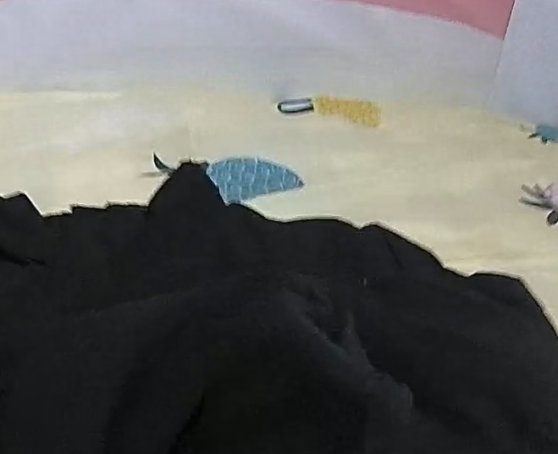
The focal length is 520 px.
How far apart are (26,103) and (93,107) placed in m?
0.089

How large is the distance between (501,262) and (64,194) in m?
0.435

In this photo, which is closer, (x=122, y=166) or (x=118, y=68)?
(x=122, y=166)

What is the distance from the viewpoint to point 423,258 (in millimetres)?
382

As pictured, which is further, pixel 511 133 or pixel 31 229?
pixel 511 133

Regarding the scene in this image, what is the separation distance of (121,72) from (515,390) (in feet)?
2.068

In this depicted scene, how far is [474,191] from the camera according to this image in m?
0.657

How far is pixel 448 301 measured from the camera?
296 mm

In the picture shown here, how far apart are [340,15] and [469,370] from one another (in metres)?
0.666

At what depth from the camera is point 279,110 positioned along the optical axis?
727 millimetres

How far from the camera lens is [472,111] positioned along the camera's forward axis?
0.947 m

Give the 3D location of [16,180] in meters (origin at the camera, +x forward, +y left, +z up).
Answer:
(0.467, 0.254, 0.056)

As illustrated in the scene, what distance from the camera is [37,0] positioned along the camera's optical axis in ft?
1.935

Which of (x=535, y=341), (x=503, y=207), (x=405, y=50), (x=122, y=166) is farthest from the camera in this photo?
(x=405, y=50)

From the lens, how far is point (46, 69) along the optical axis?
0.637m

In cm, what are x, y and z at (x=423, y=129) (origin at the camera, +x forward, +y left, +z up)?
(80.7, -22.9, 16.4)

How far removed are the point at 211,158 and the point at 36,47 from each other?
30.1cm

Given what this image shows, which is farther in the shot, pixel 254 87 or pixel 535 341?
pixel 254 87

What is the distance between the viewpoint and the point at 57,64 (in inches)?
25.21

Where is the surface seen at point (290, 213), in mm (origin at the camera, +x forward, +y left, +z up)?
(505, -11, 13)

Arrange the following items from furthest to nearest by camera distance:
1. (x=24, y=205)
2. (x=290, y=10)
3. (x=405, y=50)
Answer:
(x=405, y=50), (x=290, y=10), (x=24, y=205)

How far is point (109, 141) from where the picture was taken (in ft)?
1.862

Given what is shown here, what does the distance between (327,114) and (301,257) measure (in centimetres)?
44.2
